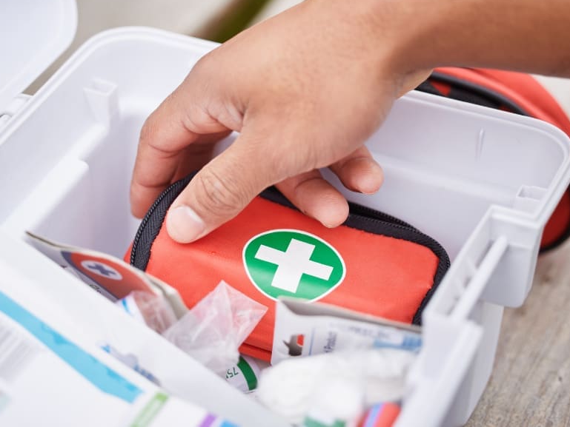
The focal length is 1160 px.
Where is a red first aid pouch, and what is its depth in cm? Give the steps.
Position in the image: (297, 260)
Edge pixels: (130, 249), (444, 273)
Size in pixels = √((444 − 130)² + (273 − 249)²) = 315 px
Real size ≈ 13.7 cm
Distance from the camera = focal length × real size ÷ size in pixels = 1160 × 13.7 ÷ 315 = 50.5 cm
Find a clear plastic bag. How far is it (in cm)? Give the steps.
Position in the image: (216, 327)
Edge pixels: (185, 351), (253, 300)
Size in pixels = √((253 − 185)² + (351 − 300)²) = 85 px
Real size ≈ 3.5 cm
Distance from the camera = focal length × real size ÷ size in pixels = 1160 × 3.5 ÷ 85 = 47.8 cm
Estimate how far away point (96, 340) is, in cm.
46.3
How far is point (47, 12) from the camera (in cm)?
57.9
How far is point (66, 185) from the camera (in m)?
0.534
